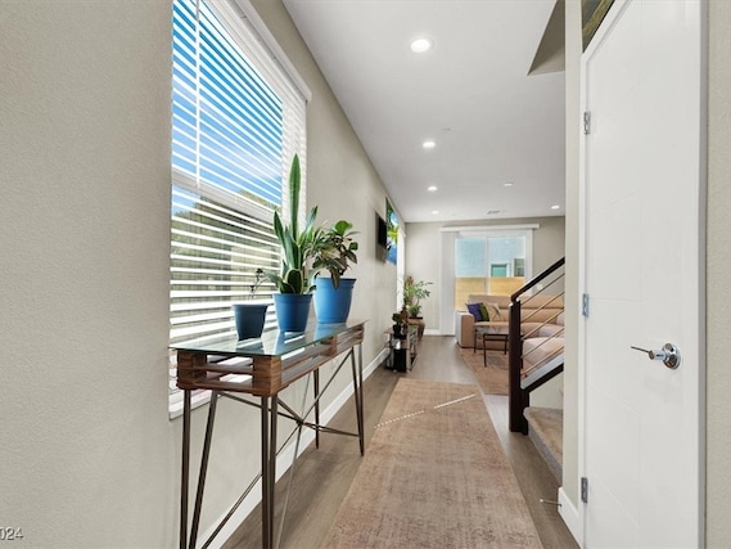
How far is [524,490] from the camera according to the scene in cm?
193

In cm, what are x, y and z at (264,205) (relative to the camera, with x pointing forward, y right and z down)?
(193, -57, -39)

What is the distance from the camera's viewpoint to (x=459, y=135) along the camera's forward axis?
12.2 feet

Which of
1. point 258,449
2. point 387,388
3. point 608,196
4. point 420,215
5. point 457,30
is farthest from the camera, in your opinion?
point 420,215

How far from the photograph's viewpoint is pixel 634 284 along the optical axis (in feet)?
3.88

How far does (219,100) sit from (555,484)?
2661mm

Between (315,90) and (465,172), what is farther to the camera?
(465,172)

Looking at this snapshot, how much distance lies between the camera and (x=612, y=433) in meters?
1.30

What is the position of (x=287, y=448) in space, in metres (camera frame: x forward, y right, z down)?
(2.11, -0.48, 1.05)

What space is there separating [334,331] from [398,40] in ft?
6.31

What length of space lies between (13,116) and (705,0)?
1639 mm

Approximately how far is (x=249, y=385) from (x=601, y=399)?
1348 millimetres

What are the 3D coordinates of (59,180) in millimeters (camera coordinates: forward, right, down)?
(831, -739, -226)

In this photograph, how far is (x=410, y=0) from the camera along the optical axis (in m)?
1.95

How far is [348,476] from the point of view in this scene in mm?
2028

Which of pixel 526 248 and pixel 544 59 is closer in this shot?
pixel 544 59

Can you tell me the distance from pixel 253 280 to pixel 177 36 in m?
1.07

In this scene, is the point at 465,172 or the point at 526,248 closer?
the point at 465,172

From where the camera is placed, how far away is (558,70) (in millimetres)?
2615

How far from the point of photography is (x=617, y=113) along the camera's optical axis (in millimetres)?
1289

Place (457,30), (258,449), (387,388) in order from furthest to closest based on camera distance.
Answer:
(387,388), (457,30), (258,449)

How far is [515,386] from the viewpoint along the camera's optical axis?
8.94 ft

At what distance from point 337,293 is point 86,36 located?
4.48 ft
